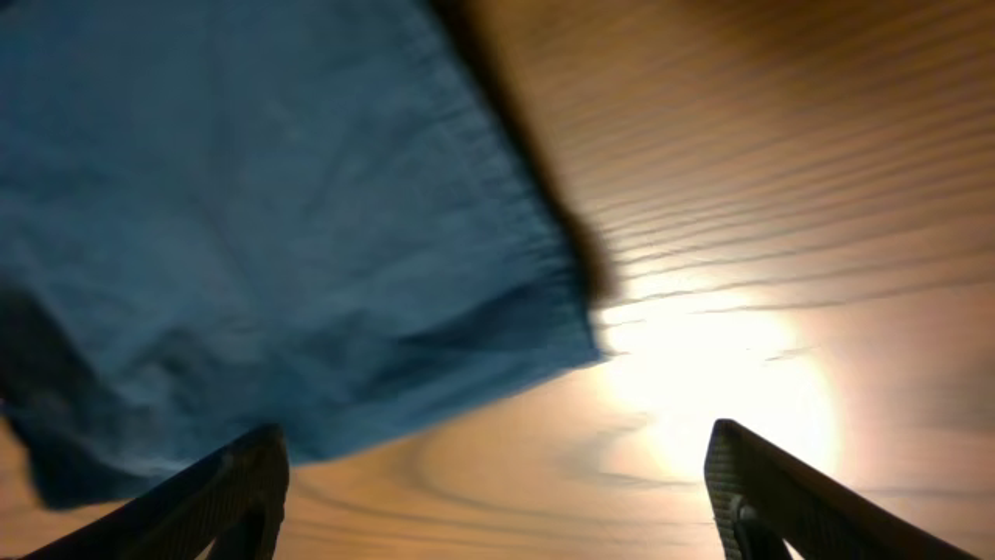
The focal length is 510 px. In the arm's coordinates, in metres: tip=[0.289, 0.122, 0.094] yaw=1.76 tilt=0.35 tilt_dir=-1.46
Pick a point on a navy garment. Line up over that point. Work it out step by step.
Navy garment: at (288, 263)
Spot straight below the gripper: (591, 267)
Offset right in the picture ≈ -0.143 m
Offset up in the picture ≈ -0.018 m
Picture right, in the arm's axes = (cos(yaw), sin(yaw)) = (cos(1.76), sin(1.76)) = (-0.188, 0.982)
Picture up, in the arm's axes = (-sin(yaw), cos(yaw)) = (-0.982, -0.188)
Move = offset right × picture right + offset up × picture up = -0.143 × (-0.188, 0.982) + (-0.018) × (-0.982, -0.188) = (0.045, -0.137) m
Goal = tip + move = (0.289, 0.122) + (0.045, -0.137) = (0.334, -0.015) m
Length of the move = √(0.045² + (-0.137)²) = 0.144 m
Lined up before moving (within 0.02 m)? 0.144 ≥ 0.02, so no
